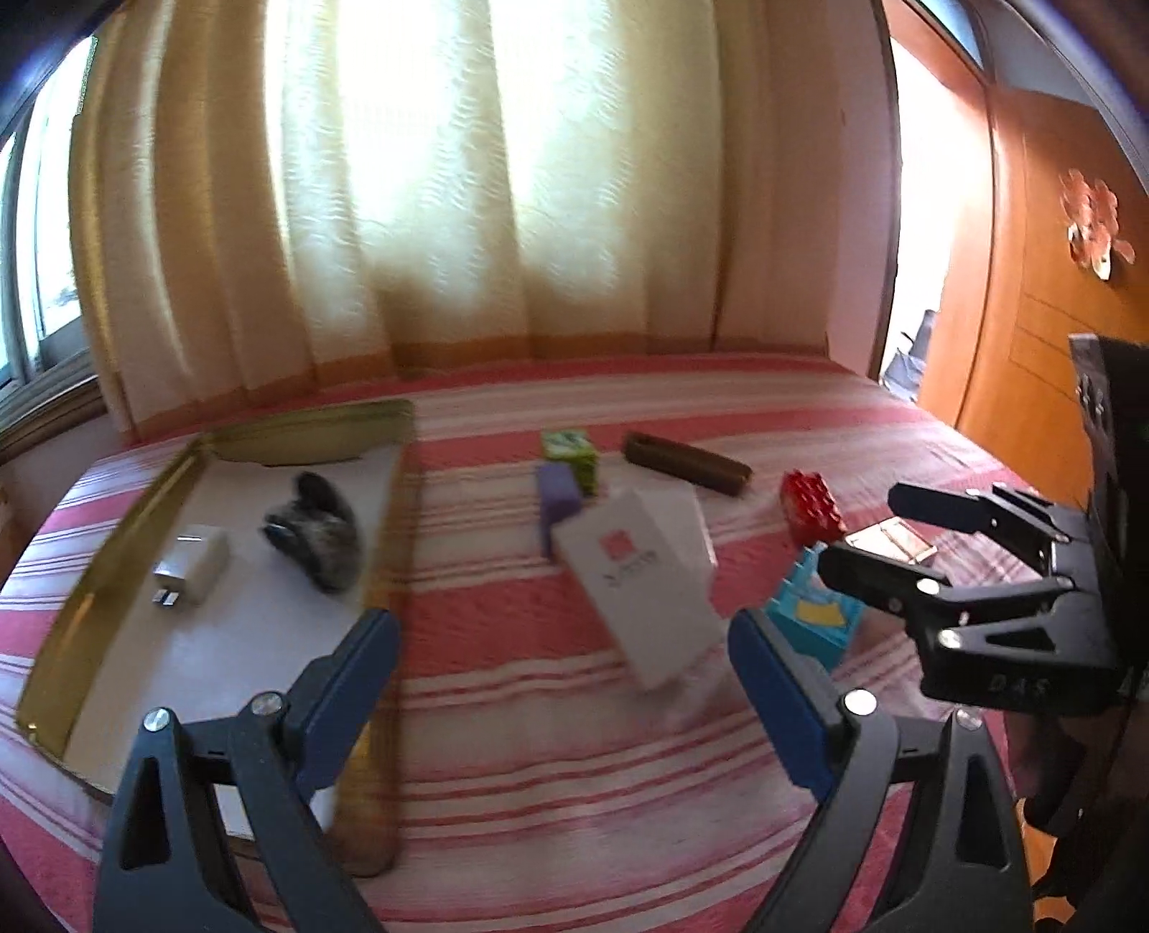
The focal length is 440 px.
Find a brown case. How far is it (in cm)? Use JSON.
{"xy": [685, 462], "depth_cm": 29.9}
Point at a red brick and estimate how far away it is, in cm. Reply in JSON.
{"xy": [811, 502], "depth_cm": 24.8}
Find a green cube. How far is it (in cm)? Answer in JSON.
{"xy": [571, 453], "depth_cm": 27.2}
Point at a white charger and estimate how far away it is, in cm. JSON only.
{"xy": [192, 564], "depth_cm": 17.9}
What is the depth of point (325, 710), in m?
0.069
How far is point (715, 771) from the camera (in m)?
0.134
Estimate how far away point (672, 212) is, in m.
0.450
